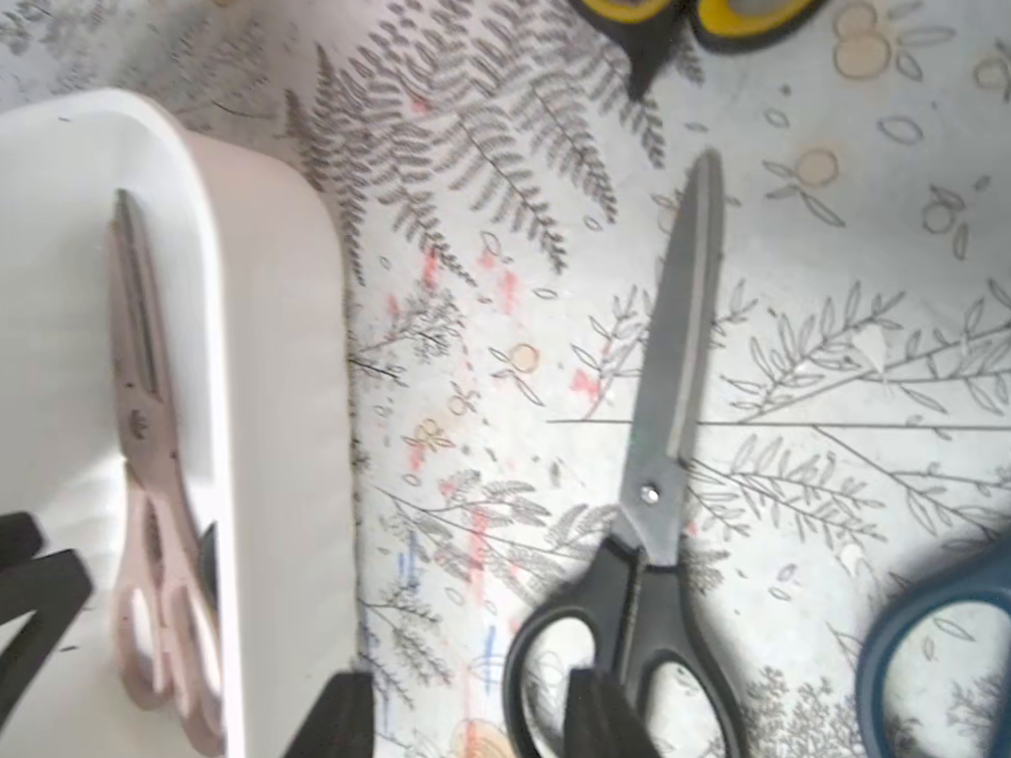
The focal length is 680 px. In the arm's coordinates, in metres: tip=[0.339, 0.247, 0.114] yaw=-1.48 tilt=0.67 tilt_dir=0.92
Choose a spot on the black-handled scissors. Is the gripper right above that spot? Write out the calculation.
Black-handled scissors: pixel (628, 596)
Where the gripper would land: (657, 520)
Offset right in the image ~ -0.008 m
Offset up in the image ~ -0.019 m
Image right, in the arm's axes = (cos(yaw), sin(yaw)) = (cos(-1.48), sin(-1.48)) = (0.091, -0.996)
Image up, in the arm's axes = (-sin(yaw), cos(yaw)) = (0.996, 0.091)
Move = offset right * image right + offset up * image up = -0.008 * (0.091, -0.996) + (-0.019) * (0.996, 0.091) = (-0.020, 0.006) m
New position = tip + move = (0.339, 0.247) + (-0.020, 0.006) = (0.319, 0.253) m
Length of the move = sqrt((-0.020)**2 + 0.006**2) = 0.021 m
Lined up (within 0.02 m)? 0.021 >= 0.02, so no
